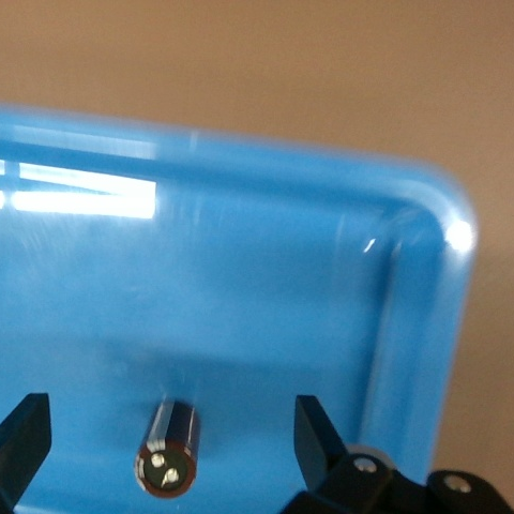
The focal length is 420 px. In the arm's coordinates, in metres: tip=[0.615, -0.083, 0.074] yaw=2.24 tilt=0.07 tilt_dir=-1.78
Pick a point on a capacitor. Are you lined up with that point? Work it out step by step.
Capacitor: at (168, 451)
Going straight down, the gripper lands at: (186, 363)
Error right in the image ≈ -0.006 m
Error up in the image ≈ -0.028 m
Image right, in the arm's axes = (cos(yaw), sin(yaw)) = (cos(2.24), sin(2.24)) = (-0.620, 0.784)
Image up, in the arm's axes = (-sin(yaw), cos(yaw)) = (-0.784, -0.620)
Move = error right × image right + error up × image up = -0.006 × (-0.620, 0.784) + (-0.028) × (-0.784, -0.620) = (0.026, 0.013) m
Target = tip + move = (0.615, -0.083) + (0.026, 0.013) = (0.641, -0.070) m
Distance to move = √(0.026² + 0.013²) = 0.029 m
Lined up (within 0.02 m)? 0.029 ≥ 0.02, so no
